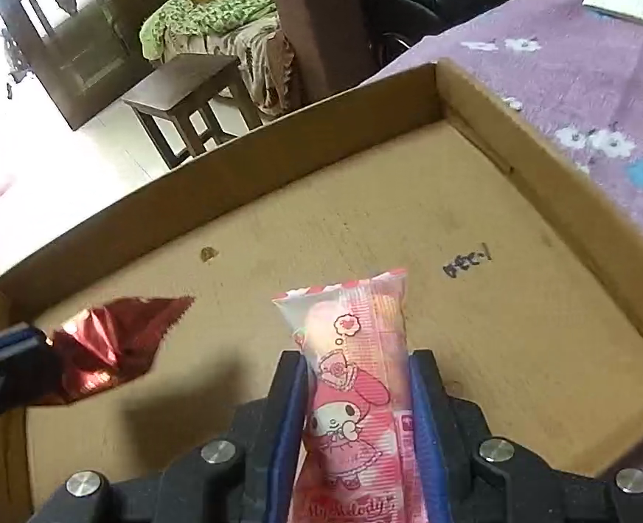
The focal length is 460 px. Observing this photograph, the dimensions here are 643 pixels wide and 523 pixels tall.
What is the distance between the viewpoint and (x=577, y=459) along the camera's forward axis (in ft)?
0.42

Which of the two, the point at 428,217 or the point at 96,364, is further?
the point at 428,217

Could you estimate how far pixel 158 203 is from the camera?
23.6 centimetres

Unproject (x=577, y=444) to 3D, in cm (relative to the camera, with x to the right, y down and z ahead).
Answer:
(8.9, 6.6, 13.2)

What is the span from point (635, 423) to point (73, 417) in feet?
0.81

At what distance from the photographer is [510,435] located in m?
0.14

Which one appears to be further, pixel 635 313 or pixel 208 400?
pixel 208 400

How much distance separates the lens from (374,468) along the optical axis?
101mm

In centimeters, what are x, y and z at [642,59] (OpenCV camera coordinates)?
(23.2, -14.7, 24.5)

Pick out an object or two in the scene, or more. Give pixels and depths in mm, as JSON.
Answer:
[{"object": "pink snack packet", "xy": [360, 427], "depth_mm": 105}, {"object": "shallow cardboard tray", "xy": [596, 220], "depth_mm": 153}]

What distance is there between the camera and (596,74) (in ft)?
0.80

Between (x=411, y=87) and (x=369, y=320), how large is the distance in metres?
0.17

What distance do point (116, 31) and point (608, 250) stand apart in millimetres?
3121

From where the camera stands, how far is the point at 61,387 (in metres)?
0.14

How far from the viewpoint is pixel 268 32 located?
4.553 ft

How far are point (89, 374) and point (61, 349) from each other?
0.01 metres

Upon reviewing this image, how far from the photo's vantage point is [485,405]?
152 millimetres

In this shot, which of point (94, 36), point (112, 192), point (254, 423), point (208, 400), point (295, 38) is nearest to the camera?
point (254, 423)
